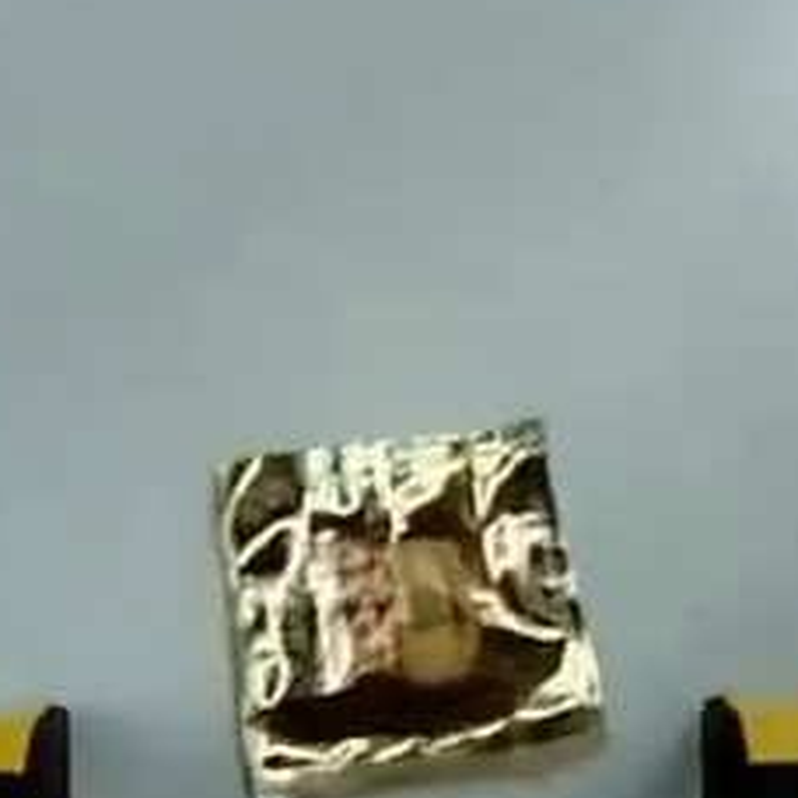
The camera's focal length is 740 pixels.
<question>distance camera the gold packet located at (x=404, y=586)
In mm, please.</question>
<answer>Around 131 mm</answer>
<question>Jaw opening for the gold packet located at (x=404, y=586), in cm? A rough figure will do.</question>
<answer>Around 6 cm</answer>
